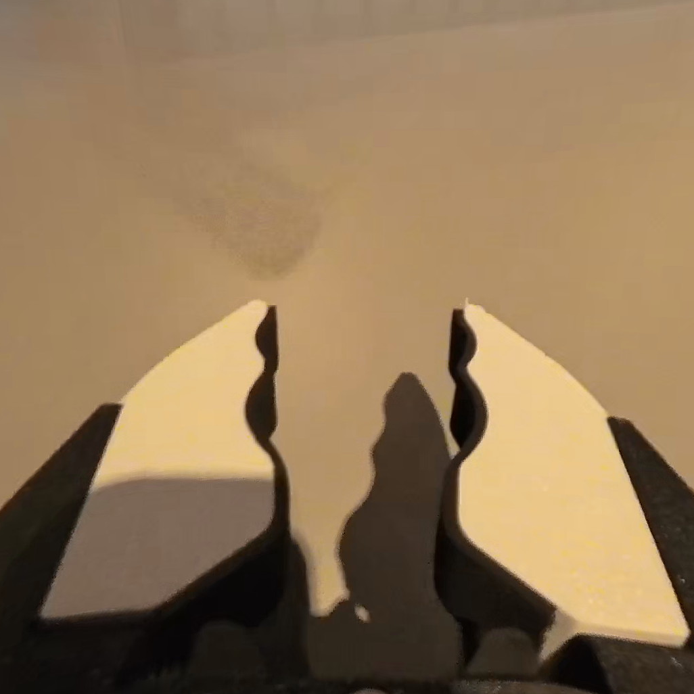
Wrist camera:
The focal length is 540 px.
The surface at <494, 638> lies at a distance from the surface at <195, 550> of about 1.5 inches.
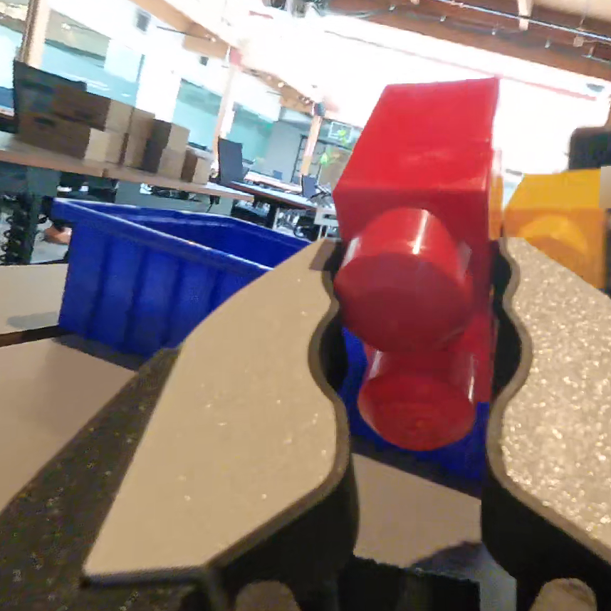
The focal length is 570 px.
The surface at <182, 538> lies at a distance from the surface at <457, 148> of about 3.5 inches.
